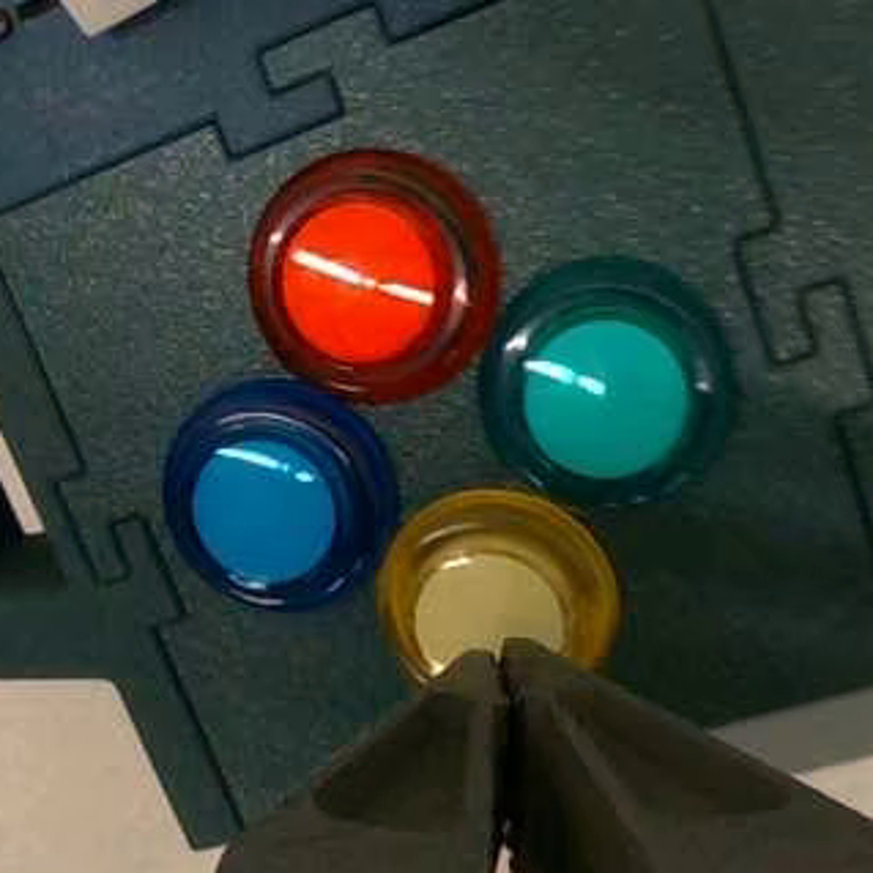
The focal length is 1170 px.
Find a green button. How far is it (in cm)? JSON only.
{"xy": [606, 392], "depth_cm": 14.3}
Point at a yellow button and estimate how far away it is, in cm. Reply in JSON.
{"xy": [493, 576], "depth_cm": 15.1}
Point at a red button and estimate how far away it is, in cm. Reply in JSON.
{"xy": [370, 269], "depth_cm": 14.4}
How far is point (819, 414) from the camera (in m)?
0.146
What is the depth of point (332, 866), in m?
0.080
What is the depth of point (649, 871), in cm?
8.1
